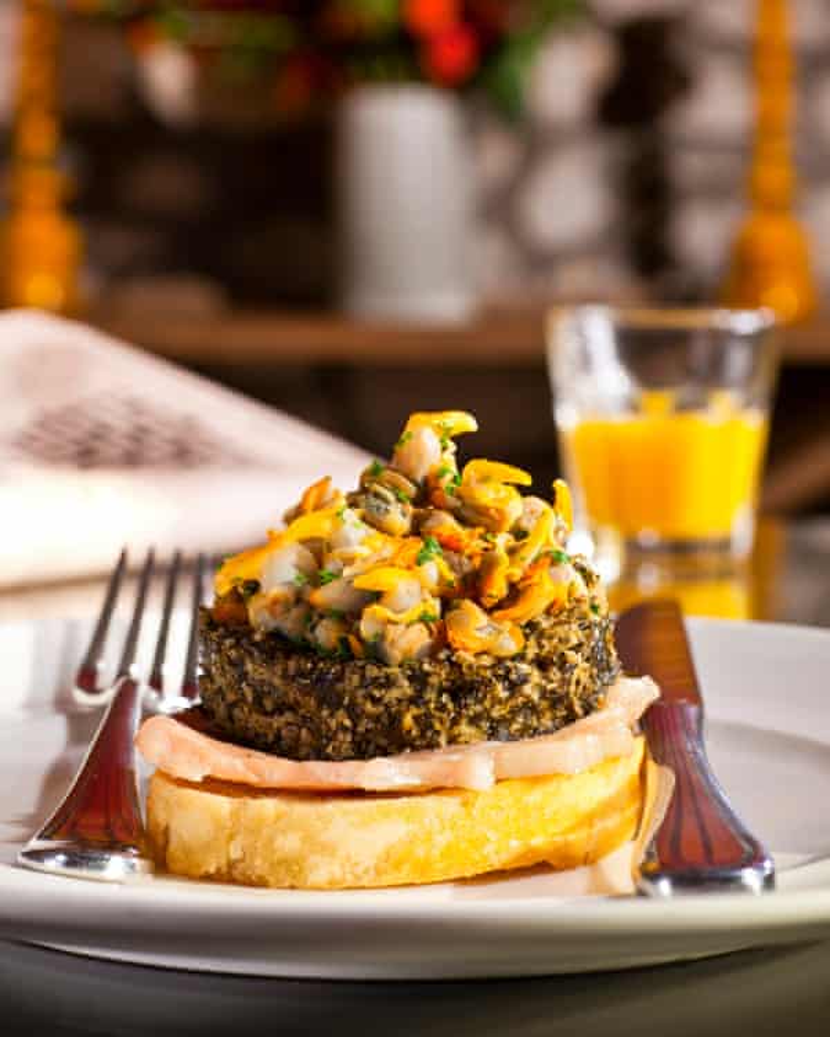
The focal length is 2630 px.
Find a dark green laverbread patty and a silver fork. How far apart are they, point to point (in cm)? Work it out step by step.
Dark green laverbread patty: pixel (404, 694), depth ≈ 51.3 cm
Silver fork: pixel (109, 754), depth ≈ 55.7 cm
Offset in the image plane ≈ 6.4 cm
Depth offset = 55.7 − 51.3 = 4.4 cm
Distance = √(offset in the image plane² + depth offset²) = √(6.4² + 4.4²) = 7.8 cm
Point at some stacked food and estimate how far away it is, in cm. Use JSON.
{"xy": [404, 690], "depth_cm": 51.3}
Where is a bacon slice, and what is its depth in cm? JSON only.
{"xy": [406, 765], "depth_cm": 50.5}
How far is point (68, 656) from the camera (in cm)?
65.8
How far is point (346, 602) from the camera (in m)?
0.52
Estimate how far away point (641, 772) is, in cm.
55.3
